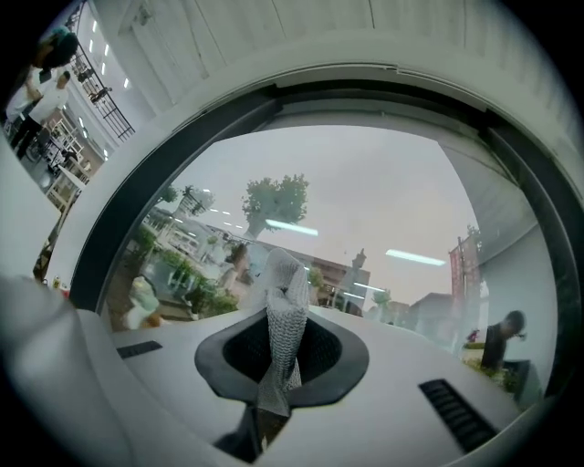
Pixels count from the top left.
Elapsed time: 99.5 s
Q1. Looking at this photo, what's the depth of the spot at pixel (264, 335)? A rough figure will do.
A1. It's 8 cm away.

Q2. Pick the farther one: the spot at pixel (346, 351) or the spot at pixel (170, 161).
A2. The spot at pixel (170, 161), by depth.

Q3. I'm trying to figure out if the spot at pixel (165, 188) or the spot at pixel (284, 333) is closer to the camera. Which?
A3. The spot at pixel (284, 333), I think.

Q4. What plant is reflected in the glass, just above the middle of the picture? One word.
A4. Tree

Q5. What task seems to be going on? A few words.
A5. Handling a grey cloth

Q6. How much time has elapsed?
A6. The elapsed time is 99.5 seconds.

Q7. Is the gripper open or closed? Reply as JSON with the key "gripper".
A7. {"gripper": "closed"}

